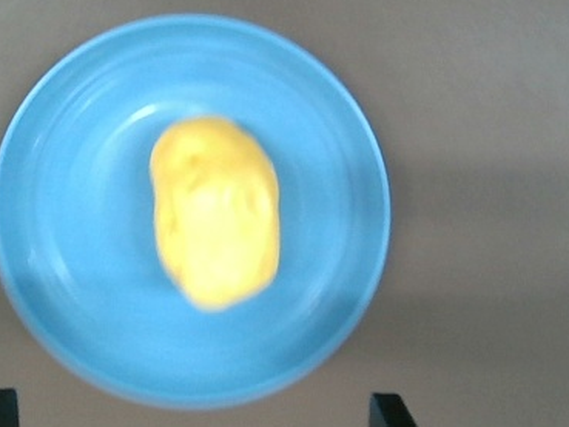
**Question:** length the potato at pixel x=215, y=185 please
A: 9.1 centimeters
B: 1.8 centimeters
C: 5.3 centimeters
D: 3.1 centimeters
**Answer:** A

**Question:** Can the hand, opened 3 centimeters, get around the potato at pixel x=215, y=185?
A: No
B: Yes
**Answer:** A

